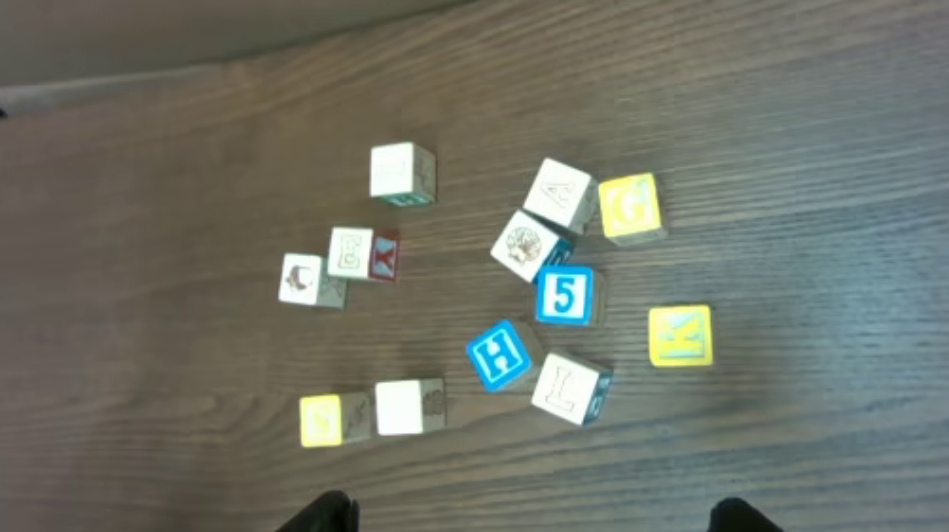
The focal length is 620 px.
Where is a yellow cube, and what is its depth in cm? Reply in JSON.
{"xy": [680, 324], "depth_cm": 30.4}
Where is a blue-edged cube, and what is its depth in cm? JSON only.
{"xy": [504, 351], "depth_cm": 33.5}
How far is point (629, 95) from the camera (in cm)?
35.4
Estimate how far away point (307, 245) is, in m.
0.428
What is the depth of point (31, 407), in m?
0.522
